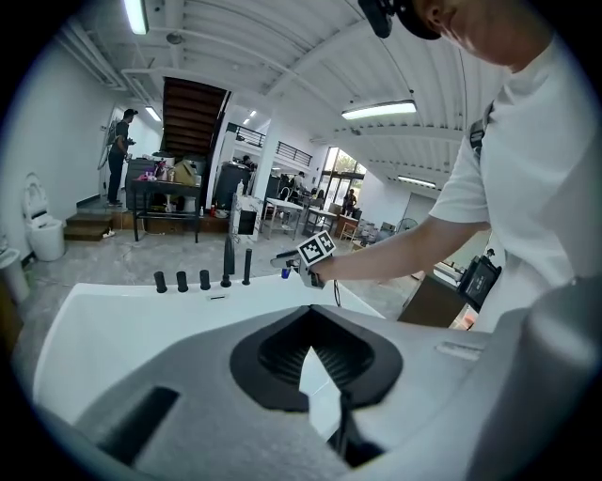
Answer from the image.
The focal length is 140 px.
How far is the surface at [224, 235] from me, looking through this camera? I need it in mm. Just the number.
2468

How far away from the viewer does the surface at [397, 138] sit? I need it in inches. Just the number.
95

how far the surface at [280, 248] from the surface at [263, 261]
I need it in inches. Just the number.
26

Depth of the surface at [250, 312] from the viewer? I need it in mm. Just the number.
570

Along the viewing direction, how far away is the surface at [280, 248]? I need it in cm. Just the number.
269

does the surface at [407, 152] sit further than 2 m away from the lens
yes

